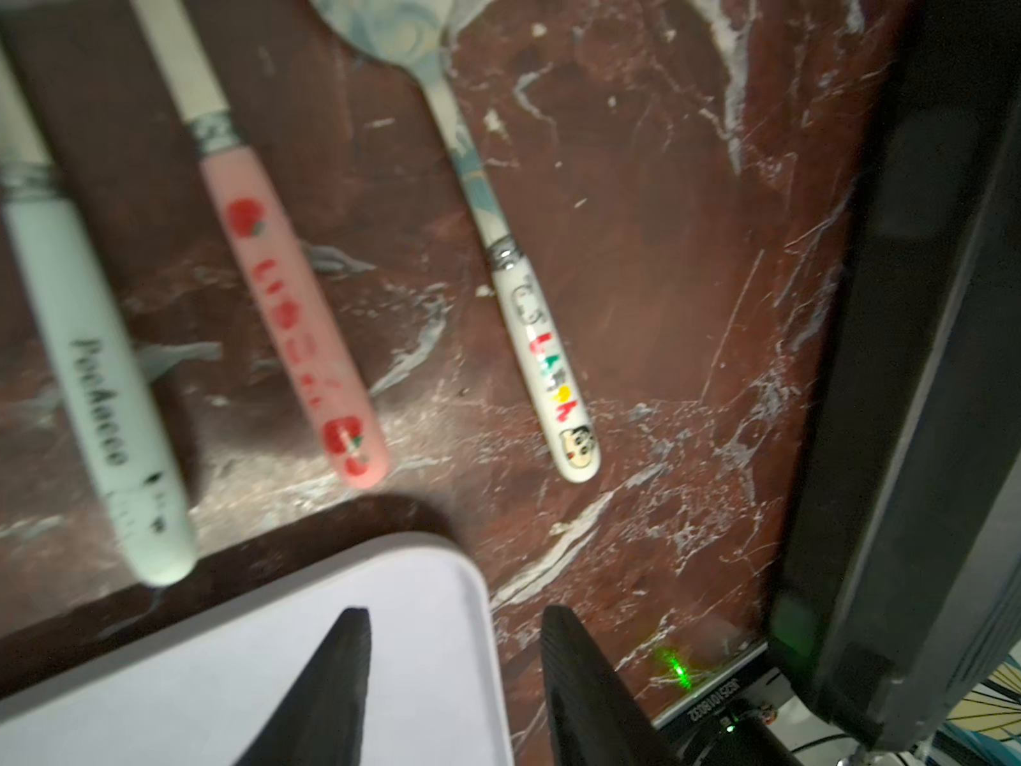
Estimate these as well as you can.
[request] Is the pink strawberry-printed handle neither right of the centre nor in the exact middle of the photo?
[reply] yes
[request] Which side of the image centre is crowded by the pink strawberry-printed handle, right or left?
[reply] left
